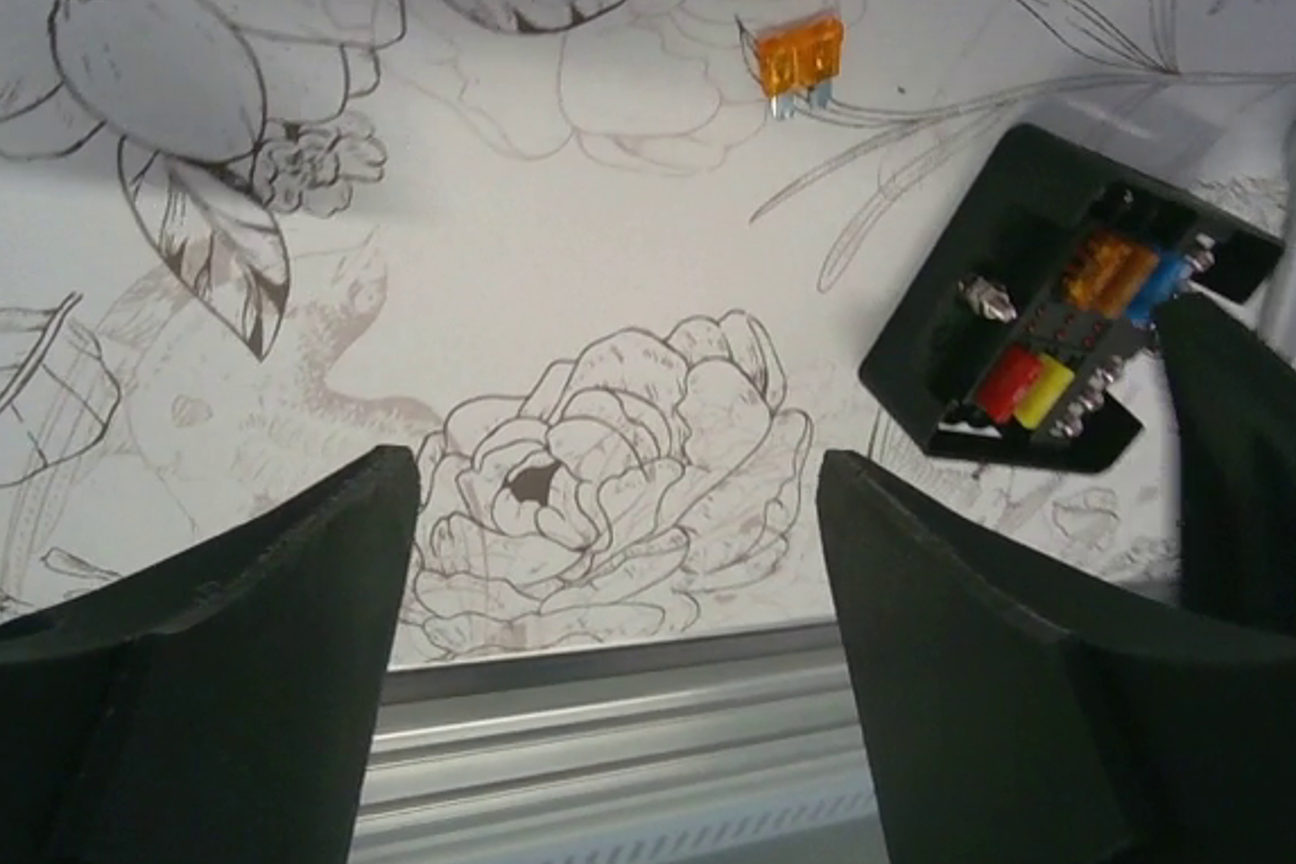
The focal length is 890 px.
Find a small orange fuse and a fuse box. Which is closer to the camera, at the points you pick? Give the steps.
Small orange fuse: at (797, 55), depth: about 18.9 cm
Fuse box: at (1009, 342), depth: about 23.3 cm
Depths: 18.9 < 23.3
Closer to the camera: small orange fuse
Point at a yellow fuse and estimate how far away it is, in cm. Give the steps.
Pixel: (1055, 383)
Opposite edges: (1027, 425), (1058, 362)
Size in pixels = sqrt((1058 - 1027)^2 + (425 - 362)^2) = 70 px
True size: about 1.9 cm
Depth = focal length * true size / size in pixels = 890 * 1.9 / 70 = 24.2 cm
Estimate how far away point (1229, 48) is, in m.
0.236
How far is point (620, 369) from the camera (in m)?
0.227
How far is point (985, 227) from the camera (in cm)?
22.7
